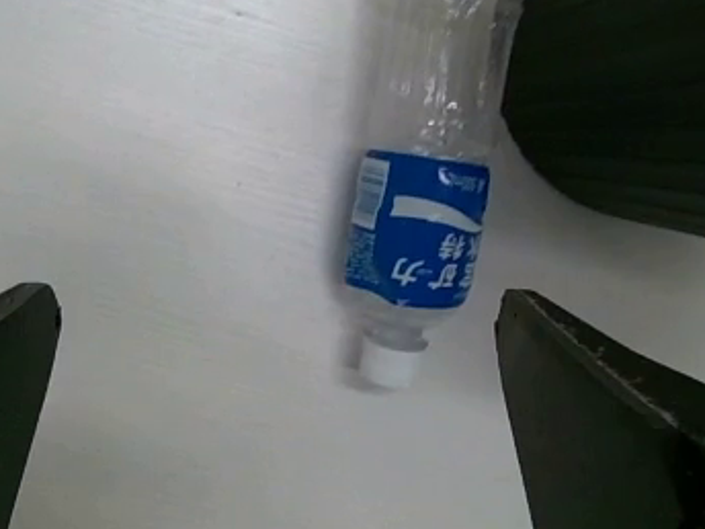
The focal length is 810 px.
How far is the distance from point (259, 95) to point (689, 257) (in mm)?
267

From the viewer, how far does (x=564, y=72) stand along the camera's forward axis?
1.171ft

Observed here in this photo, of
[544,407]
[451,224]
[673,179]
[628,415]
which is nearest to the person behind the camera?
[628,415]

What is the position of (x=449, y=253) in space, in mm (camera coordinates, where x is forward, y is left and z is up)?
(370, -44, 5)

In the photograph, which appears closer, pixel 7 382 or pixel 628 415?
pixel 628 415

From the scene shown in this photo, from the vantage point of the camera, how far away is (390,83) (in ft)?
1.361

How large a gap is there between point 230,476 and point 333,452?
56mm

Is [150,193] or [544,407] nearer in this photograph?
[544,407]

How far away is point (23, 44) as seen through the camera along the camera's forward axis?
0.369m

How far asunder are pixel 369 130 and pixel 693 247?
0.678 ft

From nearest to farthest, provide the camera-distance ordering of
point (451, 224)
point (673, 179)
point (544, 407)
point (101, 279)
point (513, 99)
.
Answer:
point (544, 407) < point (673, 179) < point (451, 224) < point (101, 279) < point (513, 99)

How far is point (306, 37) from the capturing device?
15.94 inches

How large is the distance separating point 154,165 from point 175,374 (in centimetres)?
10.6

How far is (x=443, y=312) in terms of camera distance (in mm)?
391

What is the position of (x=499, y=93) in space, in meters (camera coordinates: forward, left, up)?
(0.417, -0.076, 0.089)

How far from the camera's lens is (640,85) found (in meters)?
0.303

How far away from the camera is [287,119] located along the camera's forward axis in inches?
16.04

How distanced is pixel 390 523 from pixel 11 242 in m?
0.249

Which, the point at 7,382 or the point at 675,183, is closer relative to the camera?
the point at 7,382

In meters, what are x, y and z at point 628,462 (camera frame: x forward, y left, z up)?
(0.095, -0.031, -0.022)

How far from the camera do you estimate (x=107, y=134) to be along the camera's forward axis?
385 mm

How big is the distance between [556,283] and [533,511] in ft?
1.115

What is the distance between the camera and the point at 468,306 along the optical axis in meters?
0.446
